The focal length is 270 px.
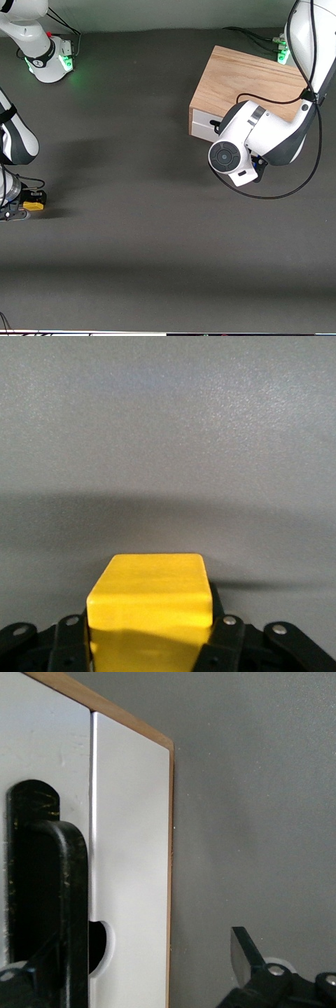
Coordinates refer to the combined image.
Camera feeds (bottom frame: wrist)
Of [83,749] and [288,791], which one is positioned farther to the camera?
[288,791]

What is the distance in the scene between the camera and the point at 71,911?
0.128 m

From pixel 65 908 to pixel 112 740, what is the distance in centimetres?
12.2

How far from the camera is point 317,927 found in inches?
8.68

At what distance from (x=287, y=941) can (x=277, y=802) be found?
121 millimetres

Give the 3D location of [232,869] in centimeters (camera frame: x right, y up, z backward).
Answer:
(6.0, -2.7, -25.4)

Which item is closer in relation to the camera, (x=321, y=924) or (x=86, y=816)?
(x=86, y=816)

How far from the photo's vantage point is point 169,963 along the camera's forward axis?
11.41 inches

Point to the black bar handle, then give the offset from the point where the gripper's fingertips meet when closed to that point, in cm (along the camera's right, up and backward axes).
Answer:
(50, 904), offset (-5.7, 2.8, 1.3)

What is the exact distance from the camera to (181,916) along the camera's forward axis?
0.922ft

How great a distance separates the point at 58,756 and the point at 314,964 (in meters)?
0.248

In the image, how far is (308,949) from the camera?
0.736 ft

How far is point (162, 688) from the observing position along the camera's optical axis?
11.21 inches

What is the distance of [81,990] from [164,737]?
219mm

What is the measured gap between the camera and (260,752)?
23.9cm

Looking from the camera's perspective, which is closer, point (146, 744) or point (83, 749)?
point (83, 749)

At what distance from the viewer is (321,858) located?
21.8 centimetres

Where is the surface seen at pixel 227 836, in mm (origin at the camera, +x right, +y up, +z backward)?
(56, 4, -255)
